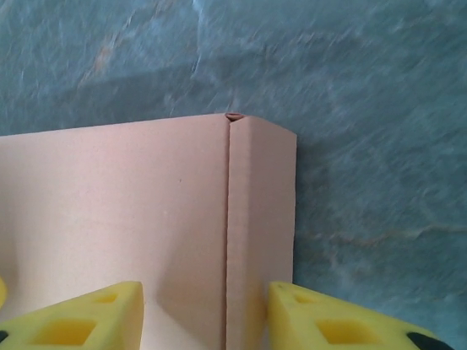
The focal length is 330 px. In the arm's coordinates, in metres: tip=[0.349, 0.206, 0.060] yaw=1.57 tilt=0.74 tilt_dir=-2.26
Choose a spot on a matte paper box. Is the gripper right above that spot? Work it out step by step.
Matte paper box: at (177, 205)
Where the gripper would land: (205, 296)
Gap right in the picture ~ -0.010 m
Gap up in the picture ~ 0.026 m
Picture right, in the arm's axes = (cos(yaw), sin(yaw)) = (cos(1.57), sin(1.57)) = (0.001, 1.000)
Picture up, in the arm's axes = (-sin(yaw), cos(yaw)) = (-1.000, 0.001)
Move = gap right * picture right + gap up * picture up = -0.010 * (0.001, 1.000) + 0.026 * (-1.000, 0.001) = (-0.026, -0.010) m
Target = tip + move = (0.349, 0.206) + (-0.026, -0.010) = (0.323, 0.196) m
Distance to move = sqrt((-0.026)**2 + (-0.010)**2) = 0.028 m
Lined up (within 0.02 m)? 0.028 >= 0.02, so no
